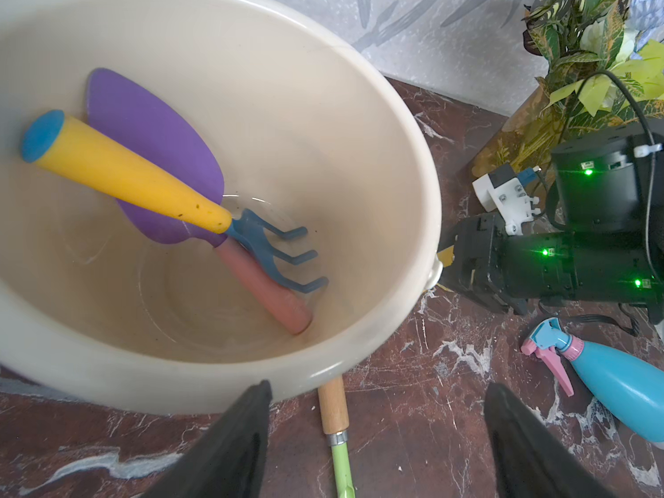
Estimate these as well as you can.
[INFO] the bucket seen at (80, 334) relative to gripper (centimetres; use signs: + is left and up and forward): [8.9, 2.1, 0.5]
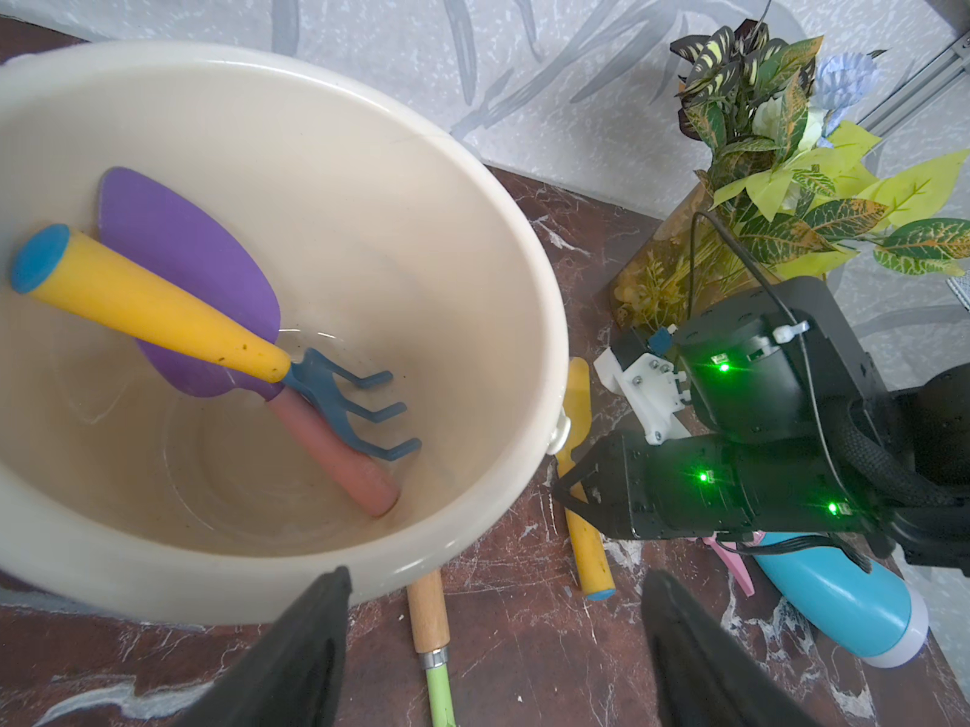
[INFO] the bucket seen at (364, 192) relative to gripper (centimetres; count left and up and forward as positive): [7.4, 6.3, 18.8]
